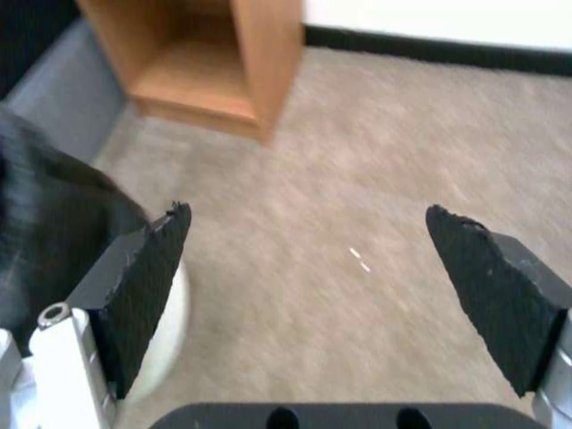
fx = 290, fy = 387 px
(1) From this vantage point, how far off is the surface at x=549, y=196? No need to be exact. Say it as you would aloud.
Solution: fifty-eight centimetres
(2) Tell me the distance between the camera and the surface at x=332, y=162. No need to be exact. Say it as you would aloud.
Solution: sixty-nine centimetres
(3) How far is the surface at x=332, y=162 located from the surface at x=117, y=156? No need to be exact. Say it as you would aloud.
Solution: fifty-six centimetres
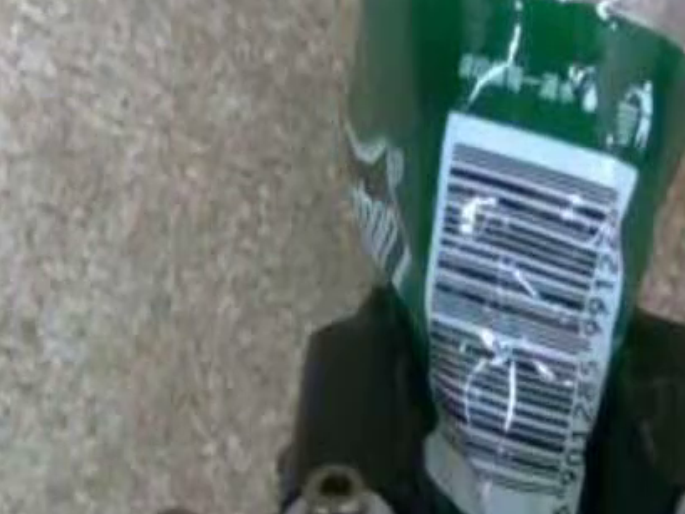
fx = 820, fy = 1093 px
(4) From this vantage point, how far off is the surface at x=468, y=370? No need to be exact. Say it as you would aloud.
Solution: ten centimetres
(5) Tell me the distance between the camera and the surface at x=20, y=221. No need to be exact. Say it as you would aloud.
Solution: seventeen centimetres
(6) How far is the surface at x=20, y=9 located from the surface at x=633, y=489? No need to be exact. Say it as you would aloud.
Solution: thirteen centimetres
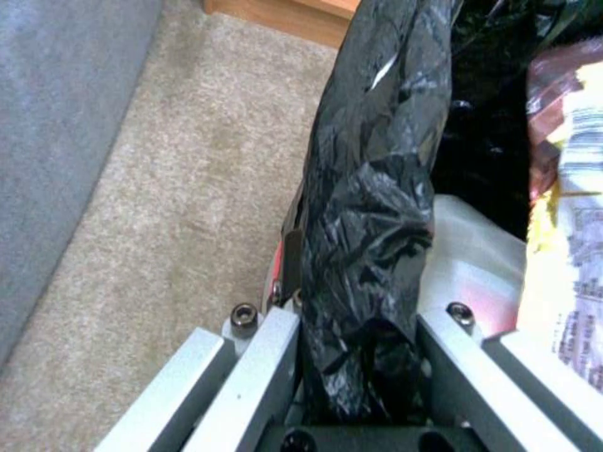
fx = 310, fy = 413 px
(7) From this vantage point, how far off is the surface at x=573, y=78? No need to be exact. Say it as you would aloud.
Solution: fifteen centimetres
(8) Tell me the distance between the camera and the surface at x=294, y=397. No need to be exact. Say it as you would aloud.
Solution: nine centimetres
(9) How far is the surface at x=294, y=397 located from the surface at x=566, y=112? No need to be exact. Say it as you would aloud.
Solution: seventeen centimetres
